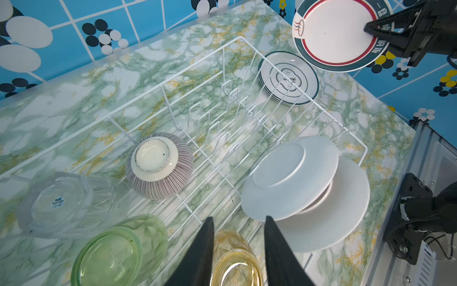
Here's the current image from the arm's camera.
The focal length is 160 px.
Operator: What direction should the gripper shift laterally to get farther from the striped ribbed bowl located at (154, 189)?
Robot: right
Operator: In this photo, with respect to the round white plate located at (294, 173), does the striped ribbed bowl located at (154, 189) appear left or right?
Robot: left
